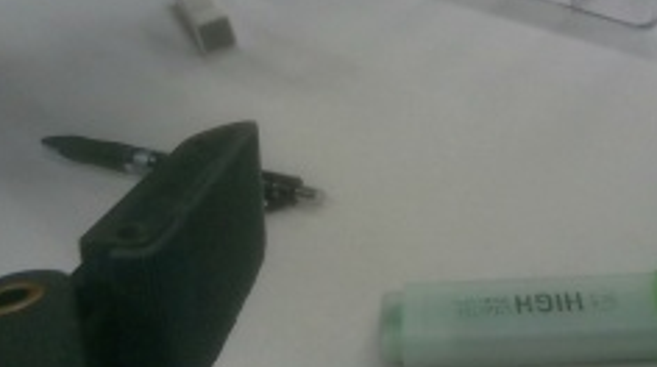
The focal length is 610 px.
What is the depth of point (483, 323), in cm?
16.8
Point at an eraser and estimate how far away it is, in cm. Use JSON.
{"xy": [199, 9], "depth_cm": 34.2}
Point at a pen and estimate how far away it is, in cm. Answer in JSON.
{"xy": [107, 154], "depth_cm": 26.7}
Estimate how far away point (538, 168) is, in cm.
23.7
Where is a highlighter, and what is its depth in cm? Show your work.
Location: (502, 323)
Opposite edges: (563, 278), (567, 362)
Size in pixels = √((567 − 563)² + (362 − 278)²) = 84 px
Real size ≈ 2.3 cm
Depth = focal length × real size ÷ size in pixels = 610 × 2.3 ÷ 84 = 16.7 cm
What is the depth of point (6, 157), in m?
0.285
